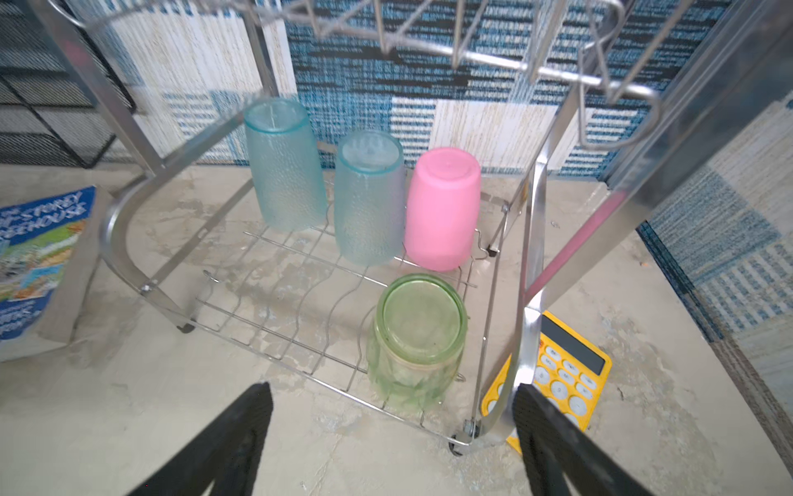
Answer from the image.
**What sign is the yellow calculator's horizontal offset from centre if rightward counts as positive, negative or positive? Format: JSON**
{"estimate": "positive"}

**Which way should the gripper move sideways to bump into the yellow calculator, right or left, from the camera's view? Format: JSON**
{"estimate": "right"}

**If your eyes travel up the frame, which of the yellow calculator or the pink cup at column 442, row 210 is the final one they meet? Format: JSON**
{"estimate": "the pink cup"}

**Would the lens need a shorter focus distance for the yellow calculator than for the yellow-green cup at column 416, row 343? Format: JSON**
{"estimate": "no"}

